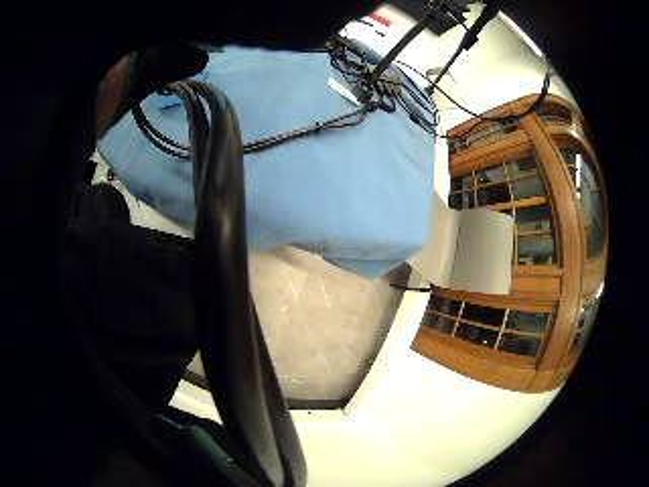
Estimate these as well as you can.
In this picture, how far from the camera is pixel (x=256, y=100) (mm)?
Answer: 126
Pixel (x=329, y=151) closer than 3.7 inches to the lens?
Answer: no
